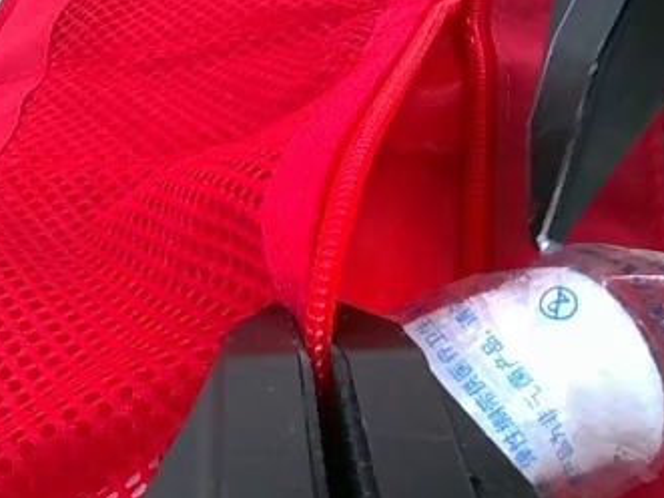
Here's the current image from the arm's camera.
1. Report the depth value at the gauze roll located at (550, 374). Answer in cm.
About 10.3 cm from the camera.
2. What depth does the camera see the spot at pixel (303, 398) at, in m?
0.070 m from the camera.
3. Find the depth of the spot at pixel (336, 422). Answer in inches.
Looks like 3.0 in.
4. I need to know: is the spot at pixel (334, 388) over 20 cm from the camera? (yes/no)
No
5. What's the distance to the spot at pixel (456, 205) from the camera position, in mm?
I'd say 152 mm.
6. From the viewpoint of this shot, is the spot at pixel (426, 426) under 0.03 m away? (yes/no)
No
